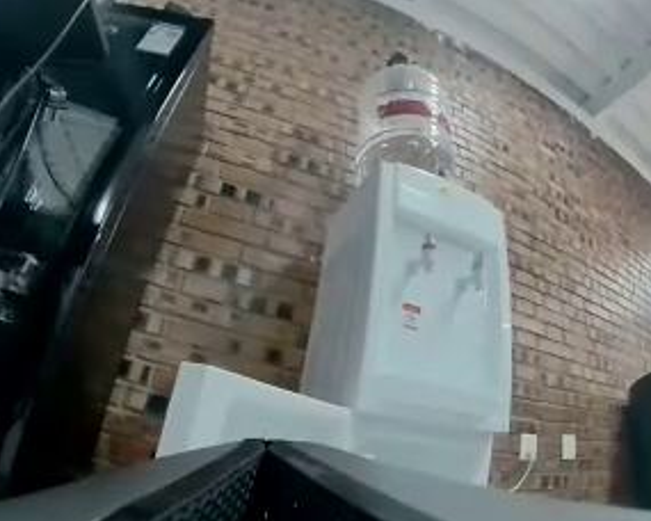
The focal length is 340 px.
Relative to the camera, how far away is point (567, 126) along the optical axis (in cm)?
198.7

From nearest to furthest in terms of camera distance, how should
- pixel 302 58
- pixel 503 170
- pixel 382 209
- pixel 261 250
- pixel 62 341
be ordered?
1. pixel 62 341
2. pixel 382 209
3. pixel 261 250
4. pixel 302 58
5. pixel 503 170

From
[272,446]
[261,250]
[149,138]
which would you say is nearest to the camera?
[272,446]

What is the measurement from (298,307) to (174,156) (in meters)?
0.473

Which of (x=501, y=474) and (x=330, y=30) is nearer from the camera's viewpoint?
(x=501, y=474)

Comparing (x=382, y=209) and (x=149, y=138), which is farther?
(x=382, y=209)

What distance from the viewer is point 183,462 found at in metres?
0.083

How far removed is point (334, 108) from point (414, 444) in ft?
3.614

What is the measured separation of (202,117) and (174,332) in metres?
0.541

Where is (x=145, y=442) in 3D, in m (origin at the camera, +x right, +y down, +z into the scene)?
(-0.384, 0.400, 0.625)

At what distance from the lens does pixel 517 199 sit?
1.426 metres

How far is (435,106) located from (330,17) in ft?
3.304

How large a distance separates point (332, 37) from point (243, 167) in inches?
33.90

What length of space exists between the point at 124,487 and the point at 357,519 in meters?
0.056

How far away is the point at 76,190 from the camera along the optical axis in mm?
377

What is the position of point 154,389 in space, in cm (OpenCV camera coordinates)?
(-37.7, 29.1, 67.5)

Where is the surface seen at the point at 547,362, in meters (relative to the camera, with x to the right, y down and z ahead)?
(0.826, 0.357, 1.171)

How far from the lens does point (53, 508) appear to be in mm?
49

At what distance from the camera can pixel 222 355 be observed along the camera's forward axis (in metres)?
0.764

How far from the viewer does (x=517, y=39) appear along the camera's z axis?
2.096 m

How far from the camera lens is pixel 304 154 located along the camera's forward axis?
1075 mm

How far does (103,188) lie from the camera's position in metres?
0.392

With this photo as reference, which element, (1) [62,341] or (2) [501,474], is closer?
(1) [62,341]
